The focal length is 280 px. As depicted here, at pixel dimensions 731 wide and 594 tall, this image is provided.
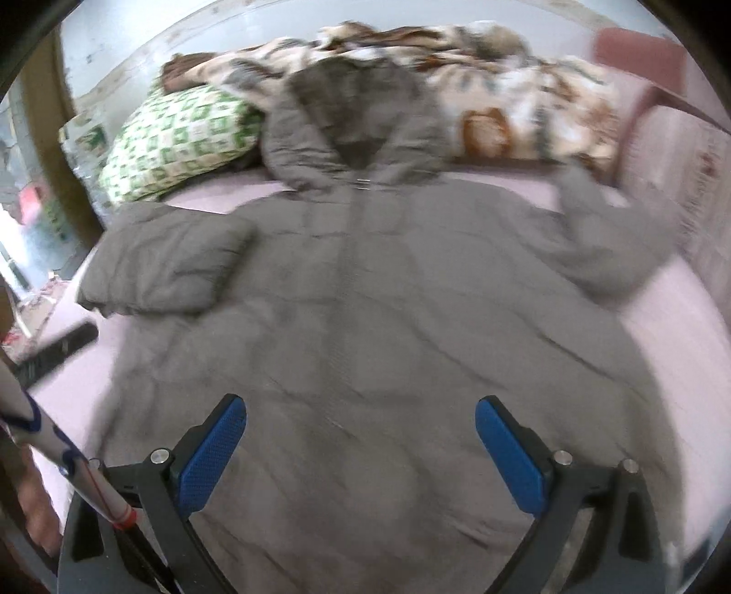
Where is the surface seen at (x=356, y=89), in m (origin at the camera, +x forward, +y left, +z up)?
(0.351, 0.007, 0.369)

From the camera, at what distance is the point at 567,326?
0.18m

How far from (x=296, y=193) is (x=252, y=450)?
345mm

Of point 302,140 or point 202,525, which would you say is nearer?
point 202,525

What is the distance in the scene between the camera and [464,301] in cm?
22.0

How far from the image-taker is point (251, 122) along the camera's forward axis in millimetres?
418

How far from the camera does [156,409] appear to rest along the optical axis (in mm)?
175

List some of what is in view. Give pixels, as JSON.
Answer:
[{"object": "pink bed", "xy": [676, 347]}]

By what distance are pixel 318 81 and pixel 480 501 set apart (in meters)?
0.53

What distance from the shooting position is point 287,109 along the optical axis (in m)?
0.32

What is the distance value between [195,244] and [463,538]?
322 mm

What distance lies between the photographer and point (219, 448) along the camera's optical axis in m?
0.08

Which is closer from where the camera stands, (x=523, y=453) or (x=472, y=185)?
(x=523, y=453)

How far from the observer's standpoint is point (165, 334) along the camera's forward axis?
0.740ft

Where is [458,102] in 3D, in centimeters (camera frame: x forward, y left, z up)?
(39.5, -18.3, 40.1)

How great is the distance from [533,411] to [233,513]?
0.20 metres

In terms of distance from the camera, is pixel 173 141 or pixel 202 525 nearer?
pixel 202 525

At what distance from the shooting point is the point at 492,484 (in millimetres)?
124
